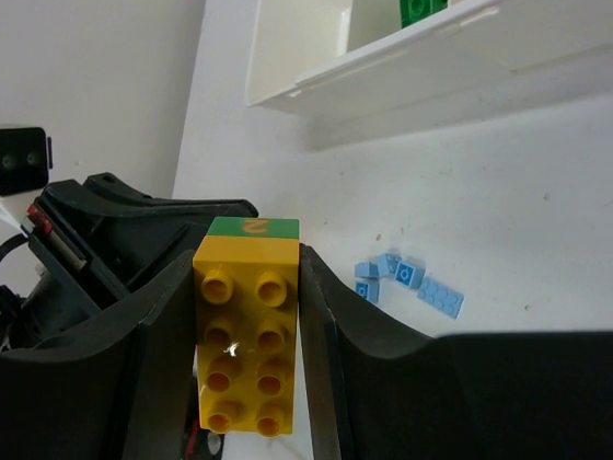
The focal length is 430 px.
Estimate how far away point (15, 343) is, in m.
0.285
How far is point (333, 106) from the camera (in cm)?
36.6
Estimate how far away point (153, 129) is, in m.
0.864
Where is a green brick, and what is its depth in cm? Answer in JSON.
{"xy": [236, 227], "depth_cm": 15.2}
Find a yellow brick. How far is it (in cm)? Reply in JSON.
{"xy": [244, 274], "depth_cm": 12.8}
